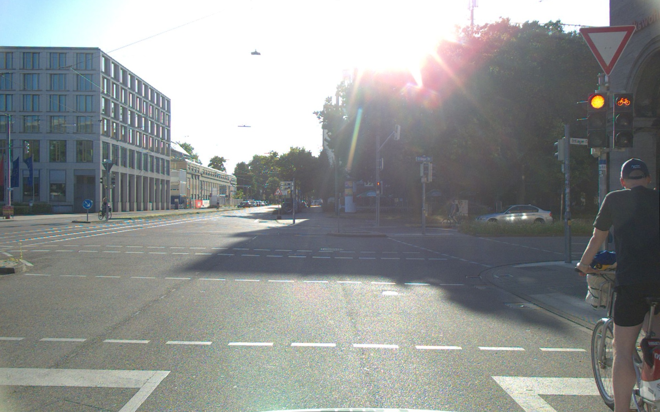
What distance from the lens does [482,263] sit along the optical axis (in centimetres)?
1515

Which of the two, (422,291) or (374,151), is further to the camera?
(374,151)

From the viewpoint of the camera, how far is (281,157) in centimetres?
7766

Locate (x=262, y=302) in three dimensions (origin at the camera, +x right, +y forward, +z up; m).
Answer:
(-1.17, 8.90, -1.53)

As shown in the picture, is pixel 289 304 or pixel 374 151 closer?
pixel 289 304

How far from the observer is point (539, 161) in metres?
42.9

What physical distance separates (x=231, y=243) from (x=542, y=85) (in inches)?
1216

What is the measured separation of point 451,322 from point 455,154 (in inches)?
1449

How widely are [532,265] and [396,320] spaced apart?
7.82 metres

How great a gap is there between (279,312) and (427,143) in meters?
36.2

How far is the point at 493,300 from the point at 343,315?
3.05 meters

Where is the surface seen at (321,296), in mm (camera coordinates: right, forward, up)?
(-240, 9493, -1528)

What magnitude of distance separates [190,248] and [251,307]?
1023 cm

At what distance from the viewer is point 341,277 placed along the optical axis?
11.9 meters

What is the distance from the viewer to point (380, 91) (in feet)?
149

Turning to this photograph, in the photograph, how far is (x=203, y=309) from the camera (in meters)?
8.14

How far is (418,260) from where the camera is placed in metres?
15.8

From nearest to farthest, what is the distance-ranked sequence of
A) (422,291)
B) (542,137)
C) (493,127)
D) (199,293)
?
(199,293) → (422,291) → (493,127) → (542,137)

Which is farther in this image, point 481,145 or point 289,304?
point 481,145

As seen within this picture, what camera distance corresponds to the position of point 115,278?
11101mm

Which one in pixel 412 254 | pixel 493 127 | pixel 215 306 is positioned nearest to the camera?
pixel 215 306

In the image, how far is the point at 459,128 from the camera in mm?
41501

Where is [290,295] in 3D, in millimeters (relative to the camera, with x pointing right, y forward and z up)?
(-782, 9582, -1522)
